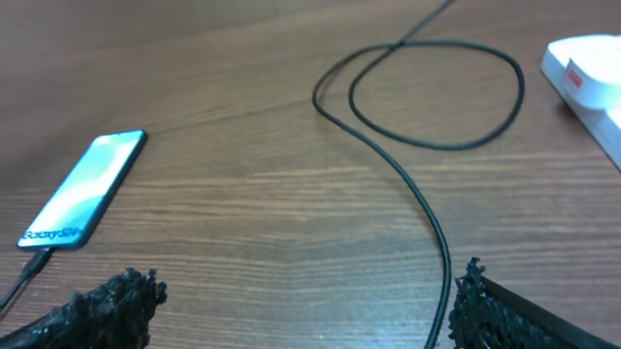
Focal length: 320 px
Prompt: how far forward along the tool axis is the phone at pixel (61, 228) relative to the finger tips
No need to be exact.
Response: 18 cm

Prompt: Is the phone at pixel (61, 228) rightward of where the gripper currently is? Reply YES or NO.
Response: NO

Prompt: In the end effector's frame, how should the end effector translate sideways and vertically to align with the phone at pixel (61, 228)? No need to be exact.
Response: 24 cm left, then 10 cm down

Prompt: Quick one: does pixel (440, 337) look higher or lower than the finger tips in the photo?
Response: lower

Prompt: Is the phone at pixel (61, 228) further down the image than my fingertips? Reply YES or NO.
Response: NO

